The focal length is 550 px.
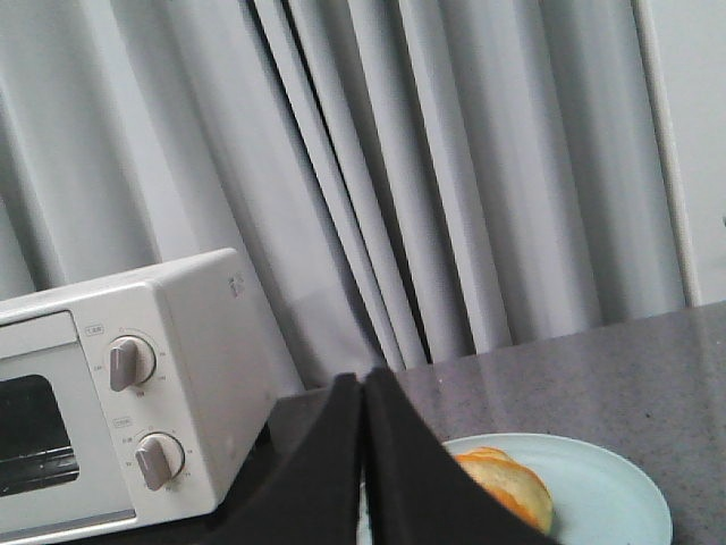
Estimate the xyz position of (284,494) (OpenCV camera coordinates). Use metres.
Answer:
(-0.011, 0.030, 0.071)

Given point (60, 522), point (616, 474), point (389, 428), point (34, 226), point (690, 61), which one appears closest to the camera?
point (389, 428)

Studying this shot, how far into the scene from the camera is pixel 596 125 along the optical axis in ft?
2.27

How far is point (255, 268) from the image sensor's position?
74.9 centimetres

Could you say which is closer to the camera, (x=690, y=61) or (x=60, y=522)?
(x=60, y=522)

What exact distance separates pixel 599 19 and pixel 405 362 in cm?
47.8

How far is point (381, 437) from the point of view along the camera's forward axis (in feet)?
0.28

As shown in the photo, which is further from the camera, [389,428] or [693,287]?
[693,287]

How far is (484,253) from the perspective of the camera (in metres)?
0.71

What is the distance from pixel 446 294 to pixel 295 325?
209 mm

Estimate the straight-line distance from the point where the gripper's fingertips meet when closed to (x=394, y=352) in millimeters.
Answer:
602

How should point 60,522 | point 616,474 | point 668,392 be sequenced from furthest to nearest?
point 668,392, point 60,522, point 616,474

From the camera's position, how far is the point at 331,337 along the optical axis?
0.74m

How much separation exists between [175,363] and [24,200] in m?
0.49

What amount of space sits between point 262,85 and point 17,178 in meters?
0.35

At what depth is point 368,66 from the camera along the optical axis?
0.68 metres

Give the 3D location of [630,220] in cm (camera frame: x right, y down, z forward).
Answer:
(32.8, -5.0, 69.8)

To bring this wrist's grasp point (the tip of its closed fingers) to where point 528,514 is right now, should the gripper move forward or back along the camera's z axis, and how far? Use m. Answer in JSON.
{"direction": "forward", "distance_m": 0.201}

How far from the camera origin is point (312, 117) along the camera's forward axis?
2.273ft

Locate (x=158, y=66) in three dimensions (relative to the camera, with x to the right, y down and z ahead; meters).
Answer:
(-0.261, -0.242, 0.699)

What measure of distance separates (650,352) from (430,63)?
40.9 centimetres

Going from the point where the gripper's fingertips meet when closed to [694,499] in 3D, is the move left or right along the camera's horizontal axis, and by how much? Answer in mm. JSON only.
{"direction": "right", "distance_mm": 201}

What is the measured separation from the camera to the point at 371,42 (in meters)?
0.68

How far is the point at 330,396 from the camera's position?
99mm

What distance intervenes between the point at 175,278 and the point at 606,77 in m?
0.56

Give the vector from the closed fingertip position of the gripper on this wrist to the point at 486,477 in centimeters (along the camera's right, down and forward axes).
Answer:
(7.0, 9.8, 21.8)

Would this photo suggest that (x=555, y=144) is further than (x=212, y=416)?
Yes
